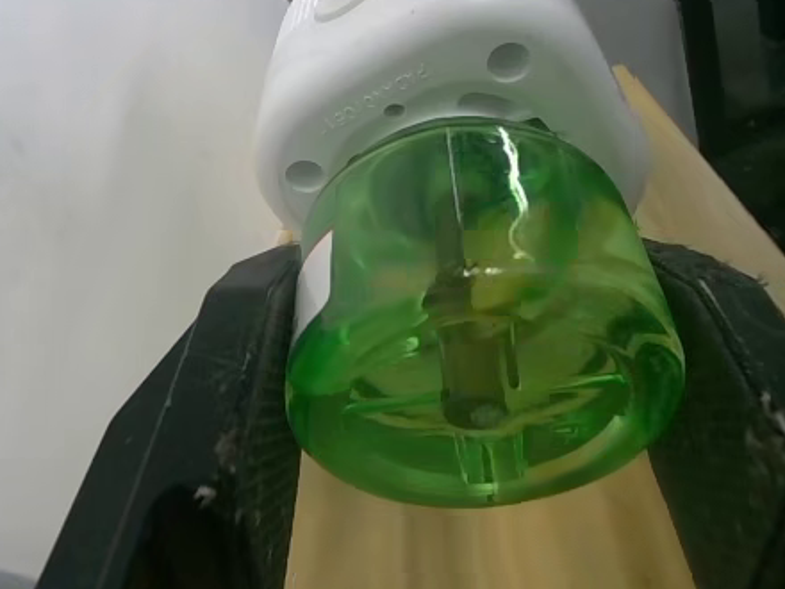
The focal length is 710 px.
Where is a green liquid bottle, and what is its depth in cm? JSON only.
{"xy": [504, 402], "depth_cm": 7.4}
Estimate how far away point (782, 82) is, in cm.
98.1
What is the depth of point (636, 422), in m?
0.076
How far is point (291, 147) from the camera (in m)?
0.092
